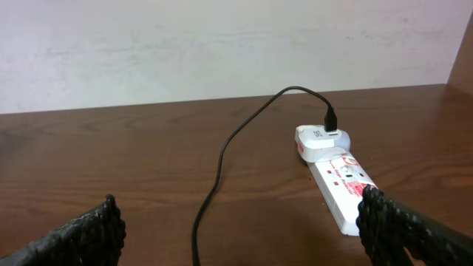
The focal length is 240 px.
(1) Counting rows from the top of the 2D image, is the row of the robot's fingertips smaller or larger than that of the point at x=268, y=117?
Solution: The row number is larger for the robot's fingertips.
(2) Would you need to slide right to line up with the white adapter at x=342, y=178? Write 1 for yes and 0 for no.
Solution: 1
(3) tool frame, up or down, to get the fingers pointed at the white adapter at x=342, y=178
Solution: The gripper should go down.
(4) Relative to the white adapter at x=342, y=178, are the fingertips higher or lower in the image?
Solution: In the image, the fingertips appear lower than the white adapter at x=342, y=178.
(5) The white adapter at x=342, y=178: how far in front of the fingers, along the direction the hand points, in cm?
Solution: Looks like 17.9cm.
